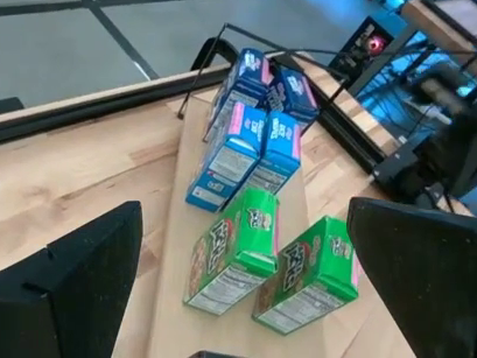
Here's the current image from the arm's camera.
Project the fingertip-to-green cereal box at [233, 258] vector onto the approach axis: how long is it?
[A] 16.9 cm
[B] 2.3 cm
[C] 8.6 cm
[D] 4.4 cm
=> A
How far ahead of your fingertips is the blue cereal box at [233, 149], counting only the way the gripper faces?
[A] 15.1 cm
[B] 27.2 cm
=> B
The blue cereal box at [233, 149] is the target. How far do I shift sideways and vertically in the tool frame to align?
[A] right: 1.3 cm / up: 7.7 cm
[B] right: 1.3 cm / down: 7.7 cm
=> B
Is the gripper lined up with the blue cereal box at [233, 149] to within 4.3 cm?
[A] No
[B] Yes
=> A
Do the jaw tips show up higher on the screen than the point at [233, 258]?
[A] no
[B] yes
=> B
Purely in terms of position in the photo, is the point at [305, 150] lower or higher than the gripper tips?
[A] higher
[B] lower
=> A
